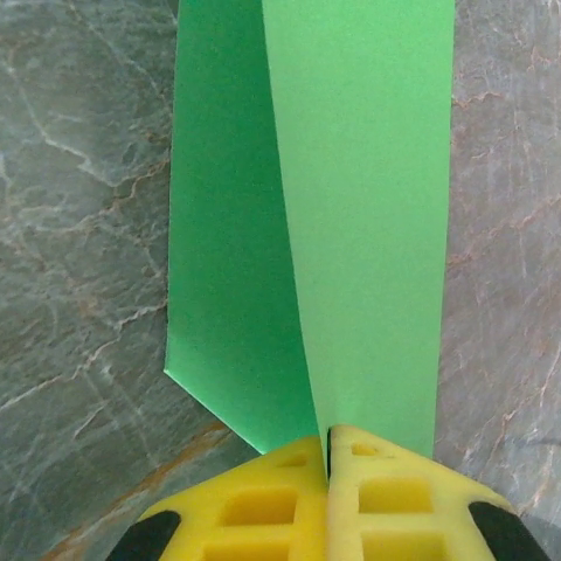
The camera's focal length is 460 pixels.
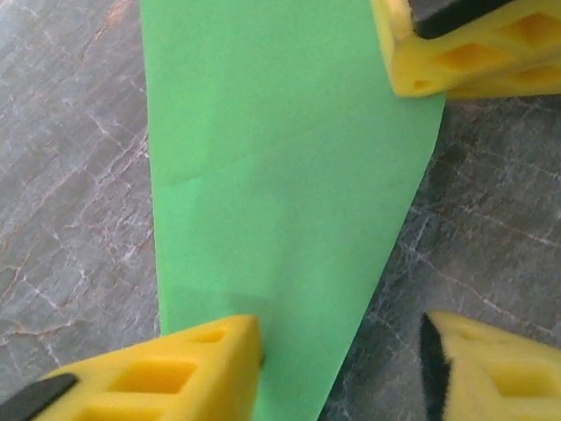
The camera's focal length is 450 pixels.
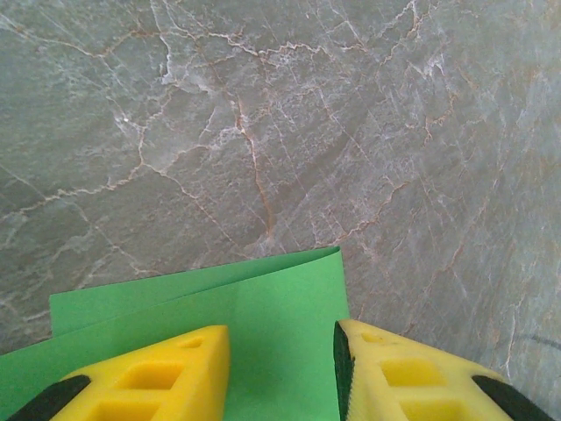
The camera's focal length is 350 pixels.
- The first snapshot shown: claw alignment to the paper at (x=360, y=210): 6 millimeters right / 37 millimeters up
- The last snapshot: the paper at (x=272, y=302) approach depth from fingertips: 16 millimeters
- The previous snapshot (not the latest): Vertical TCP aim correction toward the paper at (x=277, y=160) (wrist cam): up
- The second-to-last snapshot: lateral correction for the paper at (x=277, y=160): left
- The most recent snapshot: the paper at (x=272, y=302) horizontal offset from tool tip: 3 millimeters left
